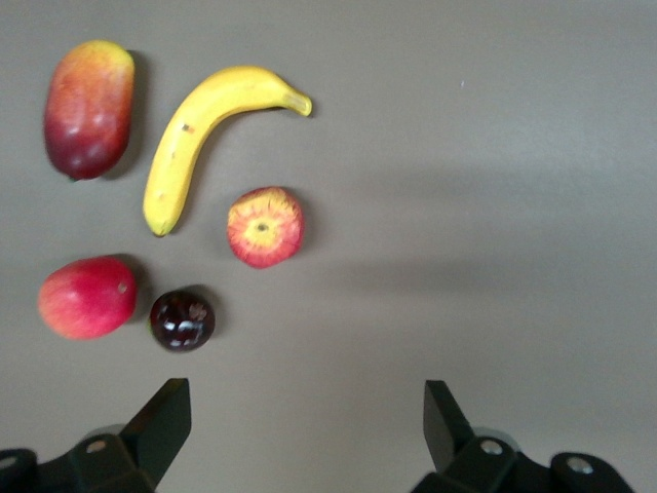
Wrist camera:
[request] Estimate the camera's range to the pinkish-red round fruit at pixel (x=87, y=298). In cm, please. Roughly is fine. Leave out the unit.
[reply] 35
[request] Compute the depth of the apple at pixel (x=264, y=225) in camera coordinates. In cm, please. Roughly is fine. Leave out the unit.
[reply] 34
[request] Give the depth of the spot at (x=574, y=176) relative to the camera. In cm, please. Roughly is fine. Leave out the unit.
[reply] 39
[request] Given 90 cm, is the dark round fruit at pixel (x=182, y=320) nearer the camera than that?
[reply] Yes.
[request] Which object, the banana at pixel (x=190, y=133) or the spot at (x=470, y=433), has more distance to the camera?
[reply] banana at pixel (x=190, y=133)
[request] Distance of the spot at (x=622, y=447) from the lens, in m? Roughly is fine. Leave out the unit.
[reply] 0.46
